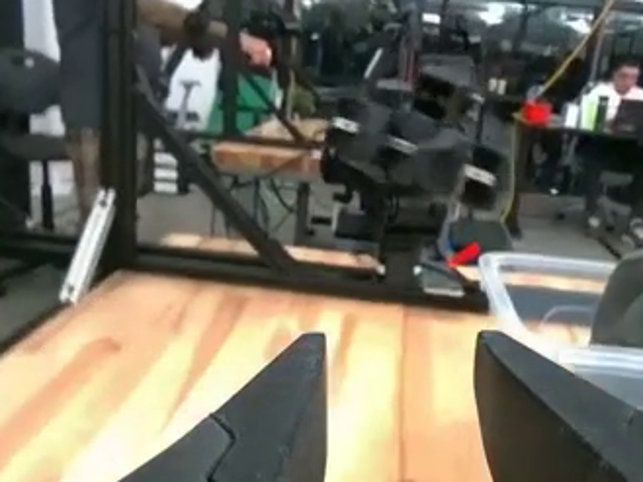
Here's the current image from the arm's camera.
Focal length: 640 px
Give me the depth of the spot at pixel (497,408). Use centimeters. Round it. about 9 centimeters
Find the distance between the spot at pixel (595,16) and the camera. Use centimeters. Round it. about 454 centimeters
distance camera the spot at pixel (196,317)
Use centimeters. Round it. about 71 centimeters
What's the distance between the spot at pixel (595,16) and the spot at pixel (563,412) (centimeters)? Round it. about 515 centimeters
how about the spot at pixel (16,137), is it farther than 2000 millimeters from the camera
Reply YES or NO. YES
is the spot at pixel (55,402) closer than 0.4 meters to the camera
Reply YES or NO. NO
